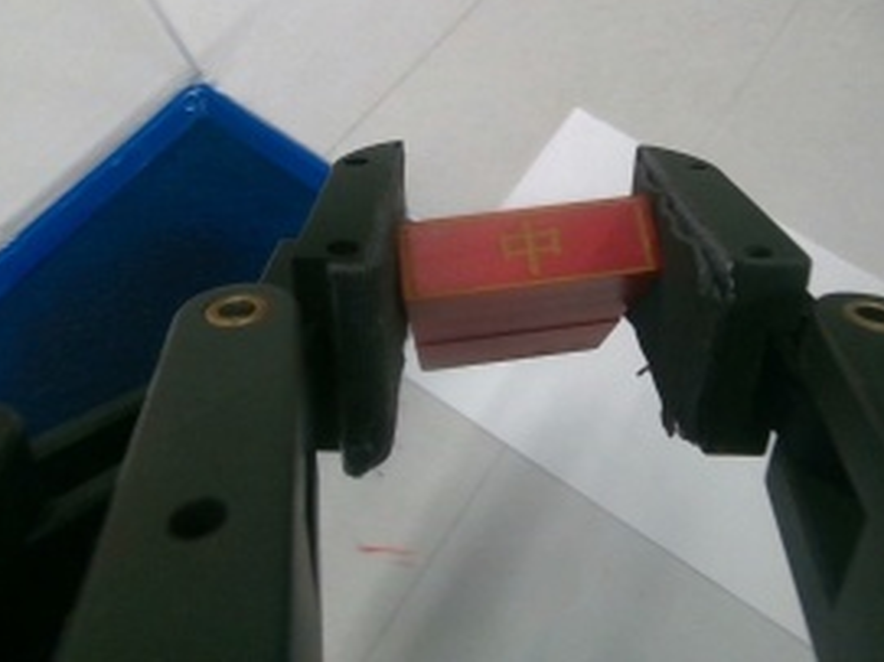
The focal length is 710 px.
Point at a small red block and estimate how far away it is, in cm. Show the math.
Pixel: (523, 278)
Edges: (404, 298), (657, 266)
Size in the image = √((657 − 404)² + (298 − 266)²) = 255 px
Physical size ≈ 3.5 cm
Depth = focal length × physical size ÷ size in the image = 710 × 3.5 ÷ 255 = 9.7 cm
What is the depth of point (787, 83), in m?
0.240
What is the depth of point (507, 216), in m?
0.099
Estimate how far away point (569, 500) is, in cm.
17.3
